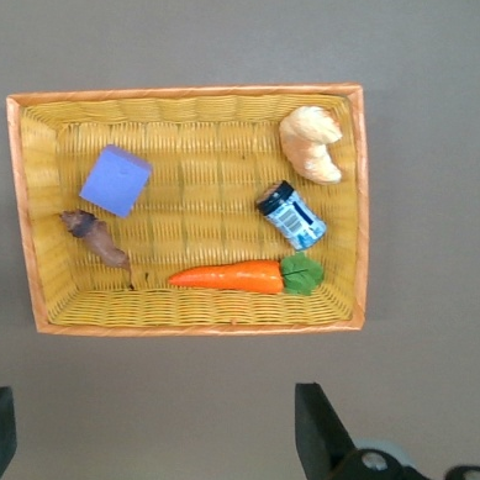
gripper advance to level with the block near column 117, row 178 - 0.383 m
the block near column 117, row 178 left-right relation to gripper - left
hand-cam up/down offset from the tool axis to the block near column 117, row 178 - up: 0.060 m
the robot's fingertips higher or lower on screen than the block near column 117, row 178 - lower
